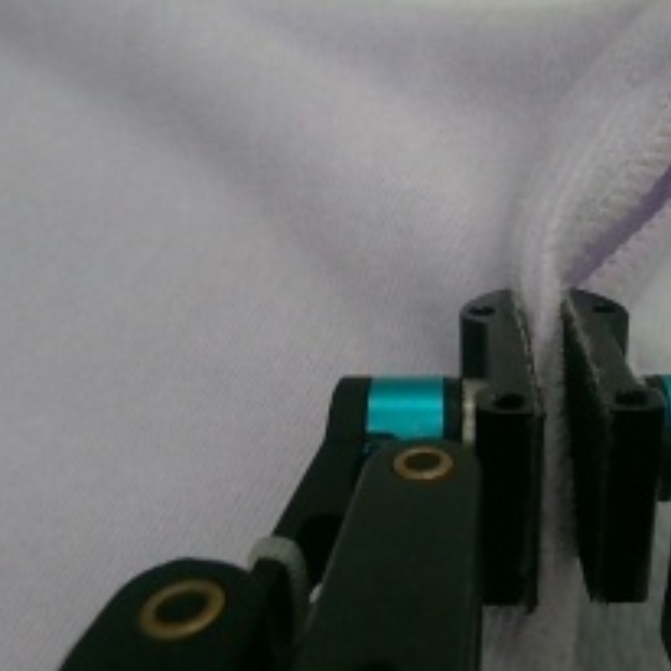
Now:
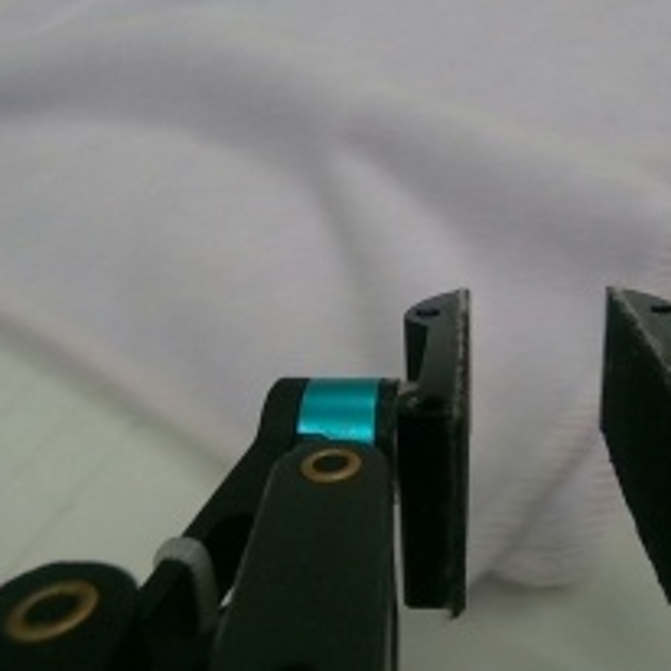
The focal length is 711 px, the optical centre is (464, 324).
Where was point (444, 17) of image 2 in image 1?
[171, 206]
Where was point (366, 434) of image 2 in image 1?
on the gripper
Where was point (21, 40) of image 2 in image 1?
out of view
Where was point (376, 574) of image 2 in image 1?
on the gripper
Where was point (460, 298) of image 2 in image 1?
on the gripper
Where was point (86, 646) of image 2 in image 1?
on the gripper
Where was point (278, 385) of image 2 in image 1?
on the gripper
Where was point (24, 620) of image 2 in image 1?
on the gripper
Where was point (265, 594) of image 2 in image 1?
on the gripper
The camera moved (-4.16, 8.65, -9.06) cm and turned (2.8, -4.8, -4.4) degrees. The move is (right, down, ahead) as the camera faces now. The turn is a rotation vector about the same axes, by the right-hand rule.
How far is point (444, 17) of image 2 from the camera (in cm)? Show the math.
Match in image 1: (171, 206)
Lens distortion: small
Without the rotation = (171, 206) rotated by (-2.8, 4.8, 4.4) degrees = (248, 225)
Parallax in y = 225 − 17 = 208 px
Pixels from centre = 225 − 324 = -99 px
Depth = (focal length × move down − pixels from centre × move ahead) / parallax = (711 × 8.65 − (-99) × (-9.06)) / 208 = (6150.15 − 896.94) / 208 = 5253.21 / 208 = 25.3 cm
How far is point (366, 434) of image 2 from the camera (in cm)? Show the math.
Match in image 1: it moves with the camera, so can't triangulate
Estimated depth ≈ 7.7 cm
